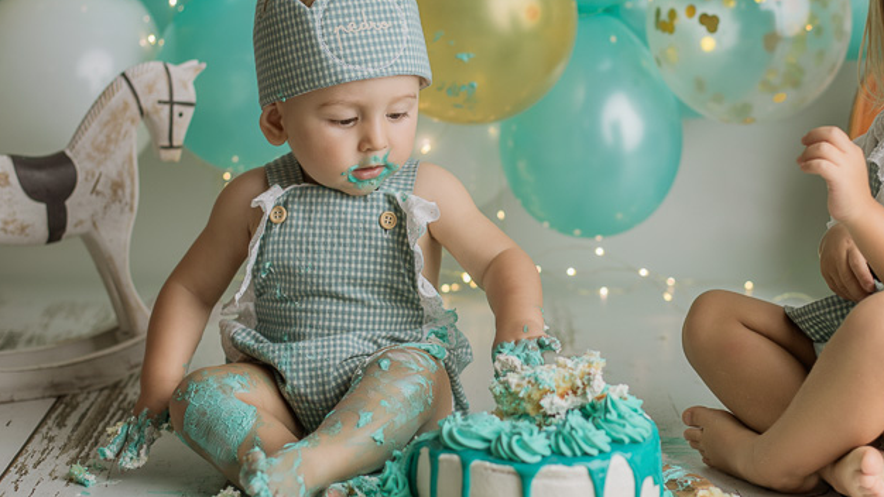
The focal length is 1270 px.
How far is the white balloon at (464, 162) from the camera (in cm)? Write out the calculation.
Edges: (481, 123), (481, 208)
Actual size ≈ 18.7 cm
Size in the image = 208 − 123 = 85 px
Distance = focal length × actual size / size in the image = 1270 × 18.7 / 85 = 279.4 cm
